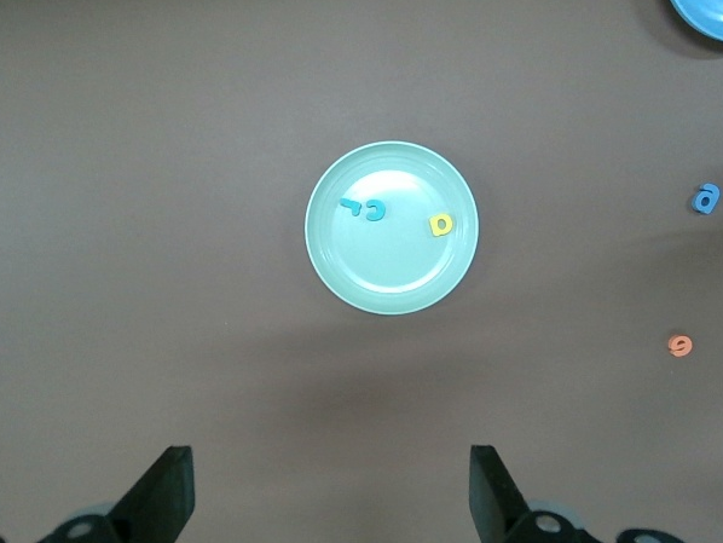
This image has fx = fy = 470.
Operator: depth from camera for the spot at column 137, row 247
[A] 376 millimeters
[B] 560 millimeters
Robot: [B] 560 millimeters
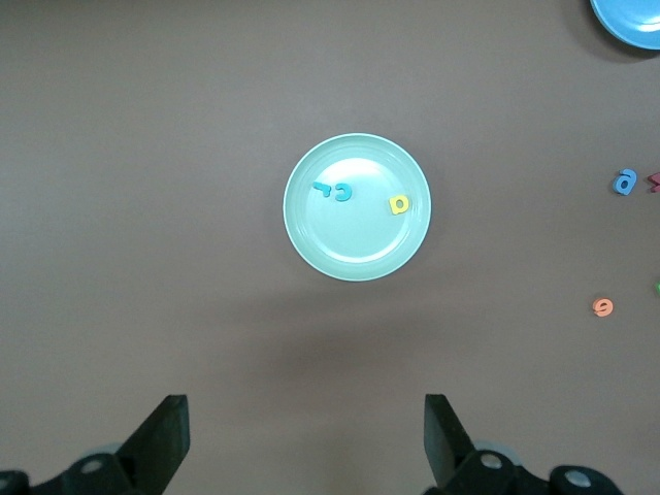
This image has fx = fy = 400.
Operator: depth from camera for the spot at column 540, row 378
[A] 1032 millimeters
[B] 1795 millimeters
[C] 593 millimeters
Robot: [C] 593 millimeters
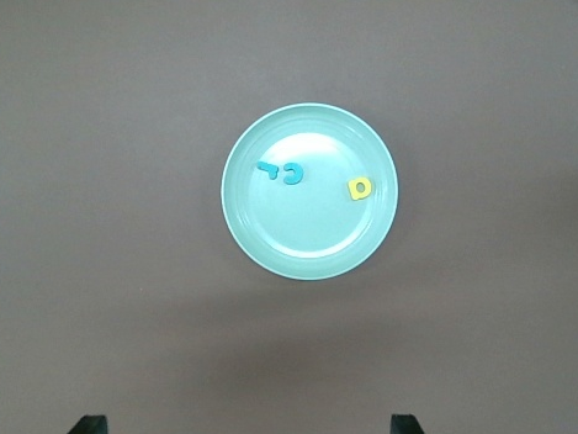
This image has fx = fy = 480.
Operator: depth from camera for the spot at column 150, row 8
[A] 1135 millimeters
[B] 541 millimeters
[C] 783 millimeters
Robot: [B] 541 millimeters
